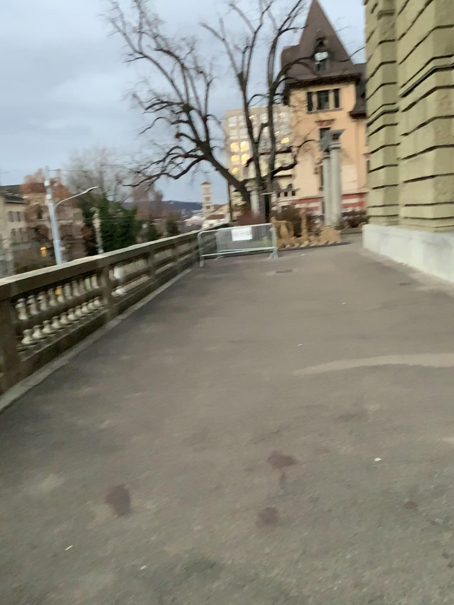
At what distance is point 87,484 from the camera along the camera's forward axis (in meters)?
3.04

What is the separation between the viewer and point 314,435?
329 cm

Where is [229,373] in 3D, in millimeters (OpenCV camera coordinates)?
(33, 741, 4777)

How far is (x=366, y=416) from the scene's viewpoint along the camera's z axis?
11.4 feet

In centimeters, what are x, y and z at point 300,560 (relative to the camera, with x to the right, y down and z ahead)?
(32, 113, 213)

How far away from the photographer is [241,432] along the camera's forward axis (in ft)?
11.4

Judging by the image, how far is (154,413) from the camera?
4.05m

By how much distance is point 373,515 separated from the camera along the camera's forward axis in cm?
238

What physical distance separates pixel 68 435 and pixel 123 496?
117 centimetres

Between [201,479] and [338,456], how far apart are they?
0.82m

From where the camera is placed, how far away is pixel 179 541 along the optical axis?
238cm

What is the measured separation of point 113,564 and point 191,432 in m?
1.35

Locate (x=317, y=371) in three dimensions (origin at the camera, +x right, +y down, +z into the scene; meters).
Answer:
(0.83, 0.68, 4.54)

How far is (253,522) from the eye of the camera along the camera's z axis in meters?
2.44

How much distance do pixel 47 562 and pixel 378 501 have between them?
1.63m

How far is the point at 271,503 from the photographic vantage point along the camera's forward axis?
2.58m
